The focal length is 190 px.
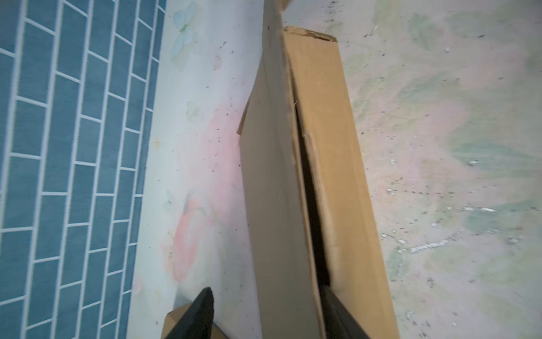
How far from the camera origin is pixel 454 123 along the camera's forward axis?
18.6 centimetres

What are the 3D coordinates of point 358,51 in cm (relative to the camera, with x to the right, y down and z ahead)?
(11.9, -15.6, 23.6)

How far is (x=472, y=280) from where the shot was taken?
0.570 feet

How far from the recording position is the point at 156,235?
17.70 inches

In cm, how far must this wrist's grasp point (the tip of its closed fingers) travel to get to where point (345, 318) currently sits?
4.0

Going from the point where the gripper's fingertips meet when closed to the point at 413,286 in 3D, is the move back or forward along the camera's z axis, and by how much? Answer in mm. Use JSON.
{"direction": "forward", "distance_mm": 101}

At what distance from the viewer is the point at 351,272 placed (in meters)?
0.097

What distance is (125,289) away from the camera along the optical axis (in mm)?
517

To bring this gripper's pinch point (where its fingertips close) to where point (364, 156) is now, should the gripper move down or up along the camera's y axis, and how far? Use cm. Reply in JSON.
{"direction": "up", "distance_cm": 8.2}

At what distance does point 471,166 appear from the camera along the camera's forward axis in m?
0.179

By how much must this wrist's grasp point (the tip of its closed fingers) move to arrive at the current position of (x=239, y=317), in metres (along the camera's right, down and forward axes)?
(-0.038, 0.149, 0.214)

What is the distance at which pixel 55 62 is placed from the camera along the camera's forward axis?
36.1 centimetres

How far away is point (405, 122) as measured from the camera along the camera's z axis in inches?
8.16

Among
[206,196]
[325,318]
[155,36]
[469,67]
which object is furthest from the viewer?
[155,36]

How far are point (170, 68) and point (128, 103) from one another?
0.438 feet

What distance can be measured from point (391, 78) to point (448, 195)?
0.431 feet

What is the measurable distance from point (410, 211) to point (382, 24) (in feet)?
0.673

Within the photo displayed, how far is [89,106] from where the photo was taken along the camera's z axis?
0.410 meters

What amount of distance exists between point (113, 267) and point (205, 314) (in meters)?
0.563

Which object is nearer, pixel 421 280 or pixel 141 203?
pixel 421 280

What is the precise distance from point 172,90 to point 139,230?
1.107ft

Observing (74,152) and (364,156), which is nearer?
(364,156)

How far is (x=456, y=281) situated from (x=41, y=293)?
0.674 m

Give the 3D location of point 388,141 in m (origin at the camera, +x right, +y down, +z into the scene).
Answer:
(0.141, -0.045, 0.214)

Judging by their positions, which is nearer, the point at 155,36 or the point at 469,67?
the point at 469,67

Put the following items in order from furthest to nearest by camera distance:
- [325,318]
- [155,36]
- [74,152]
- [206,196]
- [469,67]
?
1. [155,36]
2. [74,152]
3. [206,196]
4. [469,67]
5. [325,318]

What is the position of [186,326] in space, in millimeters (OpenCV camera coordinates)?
(-28, 48, 69)
